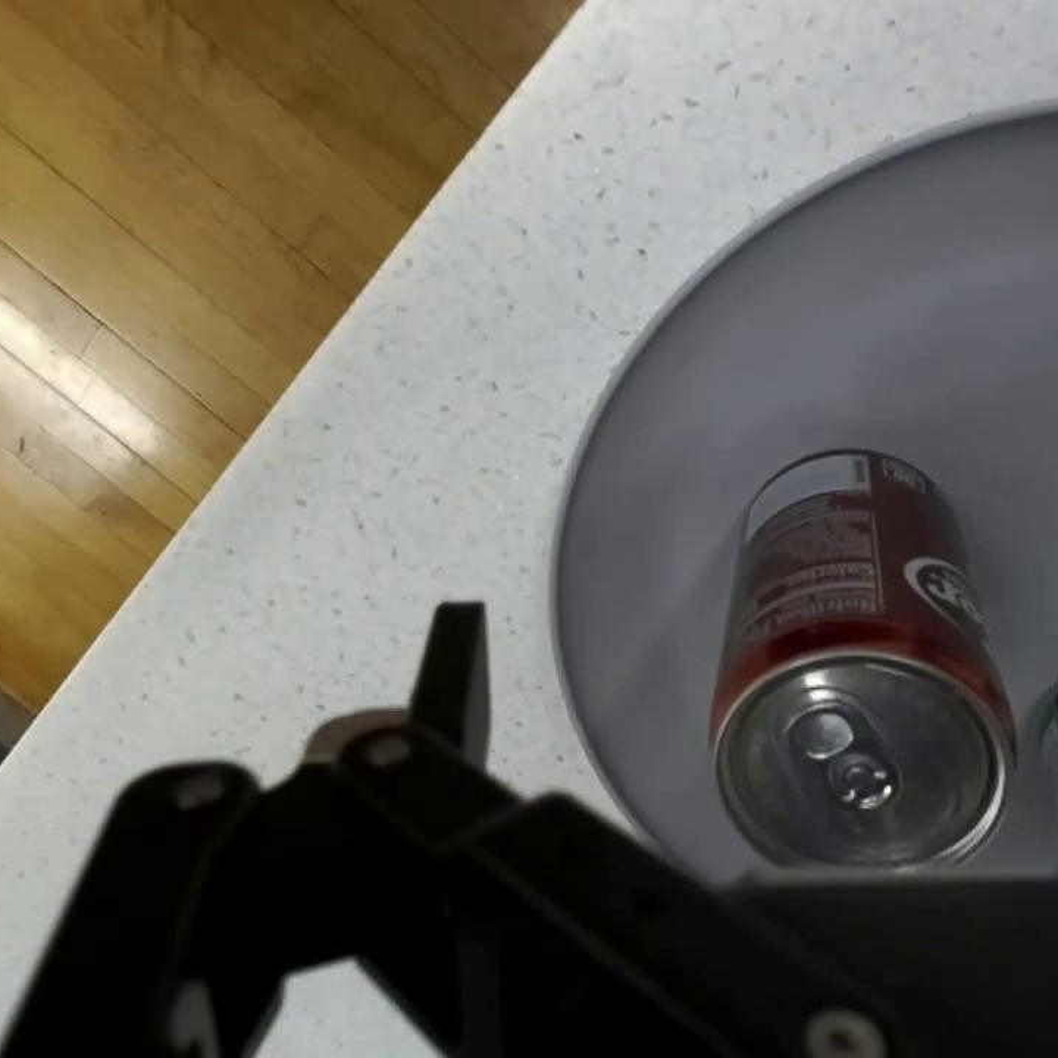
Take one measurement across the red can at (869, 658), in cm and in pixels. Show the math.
True span ≈ 5.1 cm
Opposite edges: (722, 651), (994, 665)
Span in pixels = √((994 - 722)² + (665 - 651)²) = 272 px
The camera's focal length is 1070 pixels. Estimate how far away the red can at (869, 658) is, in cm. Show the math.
Distance from the camera = focal length × true span / span in pixels = 1070 × 5.1 / 272 = 20.1 cm
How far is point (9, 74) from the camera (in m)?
1.152
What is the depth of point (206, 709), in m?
0.358
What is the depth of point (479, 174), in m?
0.270
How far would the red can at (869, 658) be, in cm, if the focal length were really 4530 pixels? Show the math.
Distance from the camera = focal length × true span / span in pixels = 4530 × 5.1 / 272 = 84.9 cm
